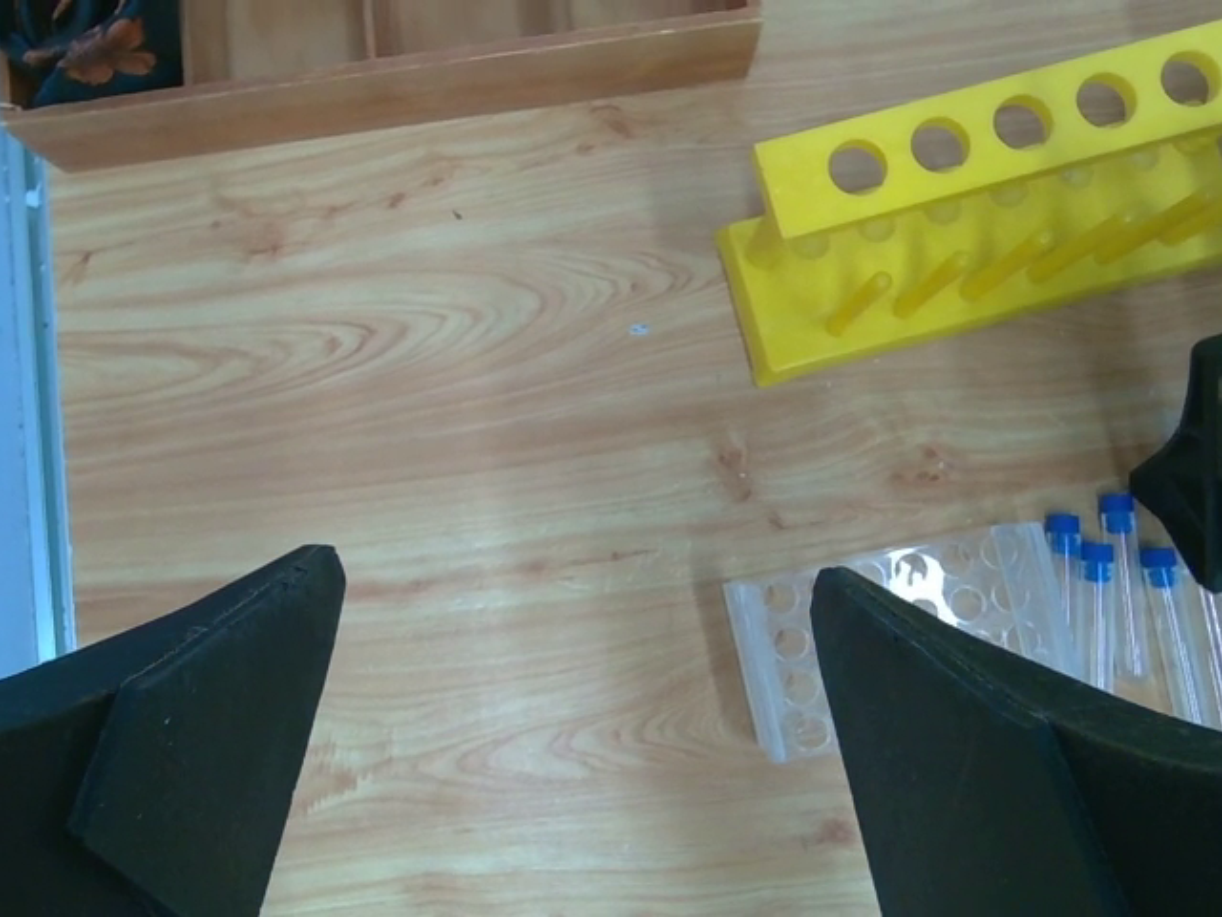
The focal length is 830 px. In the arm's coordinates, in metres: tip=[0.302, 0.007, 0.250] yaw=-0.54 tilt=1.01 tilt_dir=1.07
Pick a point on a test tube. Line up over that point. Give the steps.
Test tube: pixel (1116, 501)
Spot straight below the gripper: (605, 577)
Error right in the picture ≈ 0.231 m
Error up in the picture ≈ 0.038 m
Picture right, in the arm's axes = (cos(yaw), sin(yaw)) = (cos(-0.54), sin(-0.54)) = (0.858, -0.514)
Picture up, in the arm's axes = (-sin(yaw), cos(yaw)) = (0.514, 0.858)
Move = error right · picture right + error up · picture up = 0.231 · (0.858, -0.514) + 0.038 · (0.514, 0.858) = (0.218, -0.086) m
New position = tip + move = (0.302, 0.007) + (0.218, -0.086) = (0.520, -0.079) m
Distance to move = √(0.218² + (-0.086)²) = 0.234 m
Lined up before moving (within 0.02 m)? 0.234 ≥ 0.02, so no
